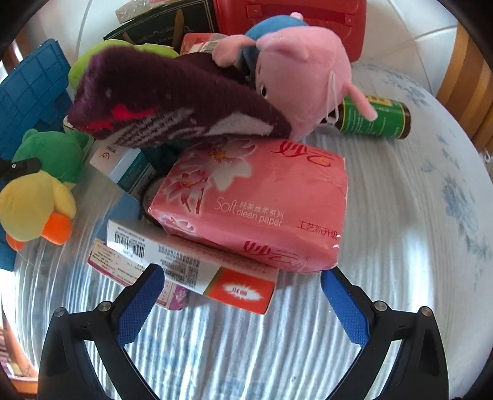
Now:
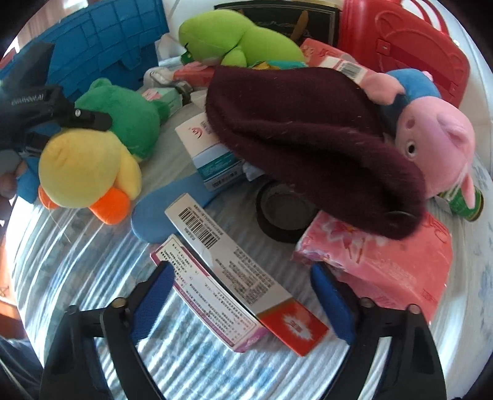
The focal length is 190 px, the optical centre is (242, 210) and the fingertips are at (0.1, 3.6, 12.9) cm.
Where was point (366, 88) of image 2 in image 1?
[215, 58]
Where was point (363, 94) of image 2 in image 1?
[215, 64]
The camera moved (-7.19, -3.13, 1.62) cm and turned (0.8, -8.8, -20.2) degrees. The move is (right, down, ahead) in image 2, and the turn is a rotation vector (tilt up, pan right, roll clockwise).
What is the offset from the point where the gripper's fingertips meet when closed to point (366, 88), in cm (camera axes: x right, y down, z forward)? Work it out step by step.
Match in image 1: (215, 58)
Lens distortion: too large to triangulate
Depth by eye ≈ 13.3 cm
Right of the camera ≈ 12.6 cm
Down from the camera ≈ -12.4 cm
From the fingertips = (right, down, depth) - fingertips = (12.6, -12.4, 13.3) - (0.1, 3.6, 12.9) = (12.5, -16.0, 0.4) cm
Between the fingers? no
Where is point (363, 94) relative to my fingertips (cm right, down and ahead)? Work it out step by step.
Match in image 1: (215, 64)
Lens distortion: too large to triangulate
Depth by eye ≈ 13.6 cm
Right of the camera ≈ 12.1 cm
Down from the camera ≈ -11.7 cm
From the fingertips = (right, down, depth) - fingertips = (12.1, -11.7, 13.6) - (0.1, 3.6, 12.9) = (12.0, -15.3, 0.7) cm
Between the fingers? no
